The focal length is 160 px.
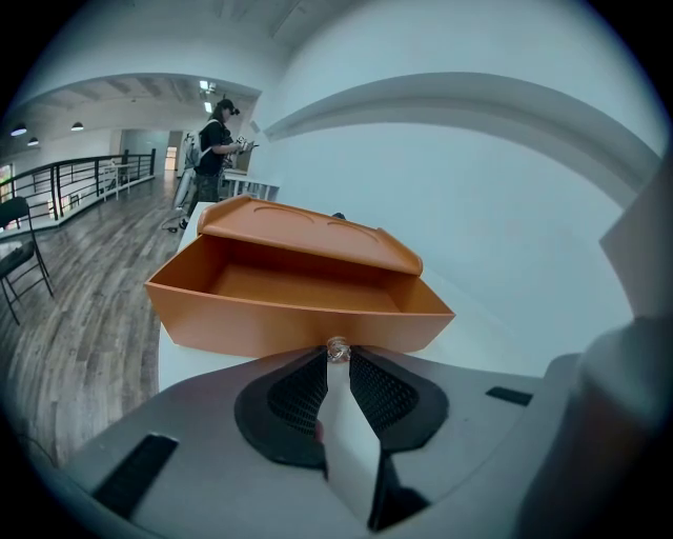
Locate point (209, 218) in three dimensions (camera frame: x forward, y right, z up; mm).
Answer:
(114, -114, 45)

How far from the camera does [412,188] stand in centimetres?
62.3

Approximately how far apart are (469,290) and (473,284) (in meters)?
0.026

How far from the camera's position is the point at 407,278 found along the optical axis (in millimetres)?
203

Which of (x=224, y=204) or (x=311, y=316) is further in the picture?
(x=224, y=204)

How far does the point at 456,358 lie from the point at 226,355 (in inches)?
10.44

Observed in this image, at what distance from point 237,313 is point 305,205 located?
133.8 centimetres

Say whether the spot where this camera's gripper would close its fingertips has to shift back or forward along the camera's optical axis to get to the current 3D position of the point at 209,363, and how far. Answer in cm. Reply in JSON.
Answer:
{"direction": "back", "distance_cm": 2.1}

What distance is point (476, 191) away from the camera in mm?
435

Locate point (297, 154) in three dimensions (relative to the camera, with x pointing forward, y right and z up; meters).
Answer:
(1.332, -0.411, 1.135)

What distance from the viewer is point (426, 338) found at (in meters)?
0.138

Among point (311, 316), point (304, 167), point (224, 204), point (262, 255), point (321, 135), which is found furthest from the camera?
point (304, 167)

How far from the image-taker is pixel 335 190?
3.239ft

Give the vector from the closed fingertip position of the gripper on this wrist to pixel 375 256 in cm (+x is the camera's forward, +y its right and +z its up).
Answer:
(6.3, 3.3, 6.8)

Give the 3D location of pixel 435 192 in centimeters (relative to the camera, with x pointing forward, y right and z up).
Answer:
(55.2, 39.6, 31.7)

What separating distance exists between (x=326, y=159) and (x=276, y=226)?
115.5 cm

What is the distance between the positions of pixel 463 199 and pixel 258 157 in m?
2.815

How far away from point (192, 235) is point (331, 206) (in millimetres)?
920

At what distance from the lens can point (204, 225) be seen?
0.353 feet

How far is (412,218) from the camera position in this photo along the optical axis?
2.121 feet

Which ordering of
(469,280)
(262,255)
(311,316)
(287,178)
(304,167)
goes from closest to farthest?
(311,316) → (262,255) → (469,280) → (304,167) → (287,178)

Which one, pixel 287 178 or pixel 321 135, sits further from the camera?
pixel 287 178

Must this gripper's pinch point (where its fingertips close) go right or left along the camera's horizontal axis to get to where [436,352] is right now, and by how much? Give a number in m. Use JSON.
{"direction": "right", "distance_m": 0.120}

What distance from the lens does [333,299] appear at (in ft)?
0.541

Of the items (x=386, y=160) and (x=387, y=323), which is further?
(x=386, y=160)

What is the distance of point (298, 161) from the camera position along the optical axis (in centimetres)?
132.6

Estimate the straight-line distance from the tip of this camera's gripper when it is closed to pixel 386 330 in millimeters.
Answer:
32
